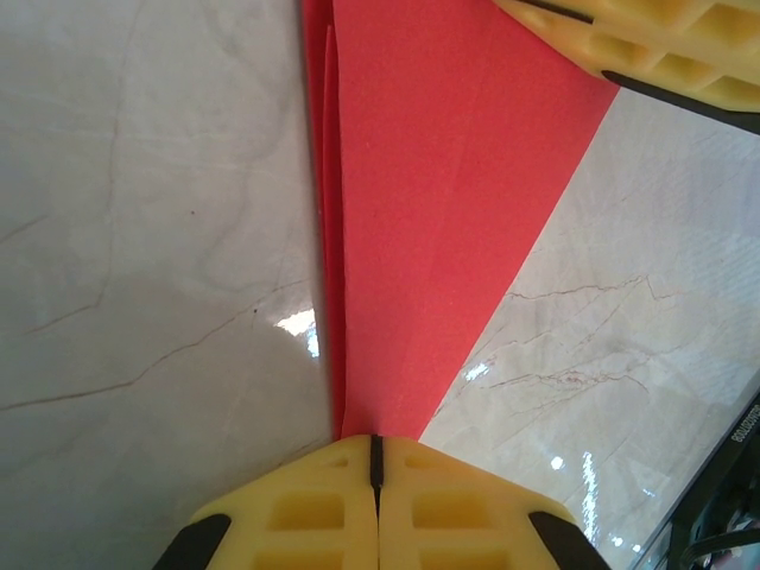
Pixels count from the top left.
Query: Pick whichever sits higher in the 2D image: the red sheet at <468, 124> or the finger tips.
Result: the red sheet at <468, 124>
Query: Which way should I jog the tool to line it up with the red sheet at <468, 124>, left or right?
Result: right
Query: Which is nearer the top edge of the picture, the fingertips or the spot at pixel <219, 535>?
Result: the fingertips
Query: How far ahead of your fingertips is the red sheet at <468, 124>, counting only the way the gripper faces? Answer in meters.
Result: 0.024 meters
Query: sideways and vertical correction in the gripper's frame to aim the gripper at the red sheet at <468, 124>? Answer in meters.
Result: right: 0.017 meters; up: 0.061 meters
